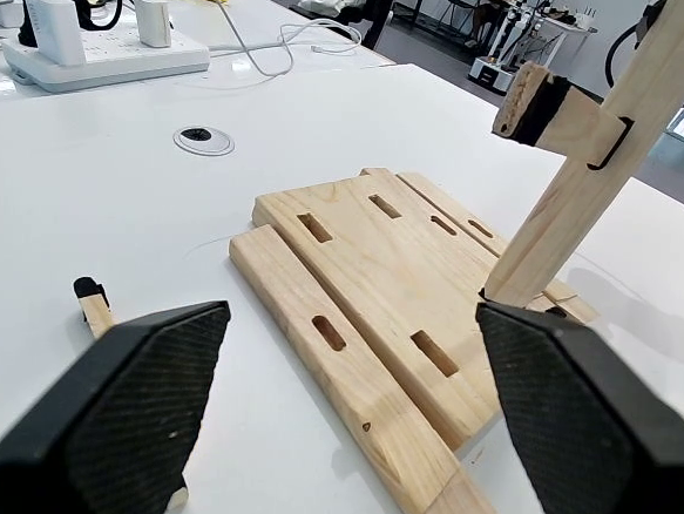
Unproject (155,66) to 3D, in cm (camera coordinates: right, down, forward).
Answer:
(-23.4, -23.8, 47.7)

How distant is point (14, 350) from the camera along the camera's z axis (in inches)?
7.54

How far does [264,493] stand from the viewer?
0.539 feet

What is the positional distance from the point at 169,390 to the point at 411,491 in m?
0.141

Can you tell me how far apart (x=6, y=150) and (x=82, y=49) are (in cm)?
15.8

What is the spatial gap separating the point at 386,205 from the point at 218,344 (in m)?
0.276

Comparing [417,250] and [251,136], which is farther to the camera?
[251,136]

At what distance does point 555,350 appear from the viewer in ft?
0.205

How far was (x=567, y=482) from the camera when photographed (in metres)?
0.057

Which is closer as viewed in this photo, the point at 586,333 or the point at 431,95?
the point at 586,333

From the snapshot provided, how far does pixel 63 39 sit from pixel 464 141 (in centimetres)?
51.5

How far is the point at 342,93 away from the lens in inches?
23.64

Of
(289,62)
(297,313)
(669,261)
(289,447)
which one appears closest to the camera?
(289,447)

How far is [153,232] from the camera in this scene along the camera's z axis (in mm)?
277

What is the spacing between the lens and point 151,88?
45.4 cm

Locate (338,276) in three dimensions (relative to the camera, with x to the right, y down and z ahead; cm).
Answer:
(-0.2, 1.4, 25.3)

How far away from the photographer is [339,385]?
0.627 ft

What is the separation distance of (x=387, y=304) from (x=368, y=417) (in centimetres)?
8.3

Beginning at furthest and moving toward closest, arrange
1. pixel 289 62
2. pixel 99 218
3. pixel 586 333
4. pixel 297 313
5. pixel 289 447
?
pixel 289 62 → pixel 99 218 → pixel 297 313 → pixel 289 447 → pixel 586 333

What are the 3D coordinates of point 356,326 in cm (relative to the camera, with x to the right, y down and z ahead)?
(0.9, 4.6, 23.1)

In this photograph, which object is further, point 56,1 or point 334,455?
point 56,1

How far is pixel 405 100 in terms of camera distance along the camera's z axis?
652mm

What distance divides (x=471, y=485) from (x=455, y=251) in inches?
7.44
